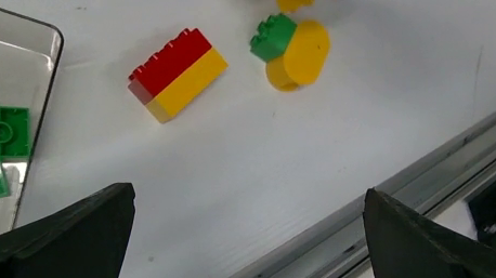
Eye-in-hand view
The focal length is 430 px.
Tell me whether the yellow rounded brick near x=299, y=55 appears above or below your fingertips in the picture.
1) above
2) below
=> 1)
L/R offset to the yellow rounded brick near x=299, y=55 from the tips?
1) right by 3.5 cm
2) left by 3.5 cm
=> 1)
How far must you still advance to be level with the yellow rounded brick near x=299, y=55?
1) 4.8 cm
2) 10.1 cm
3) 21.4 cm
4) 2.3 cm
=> 3)
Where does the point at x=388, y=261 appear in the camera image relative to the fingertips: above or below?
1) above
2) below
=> 2)
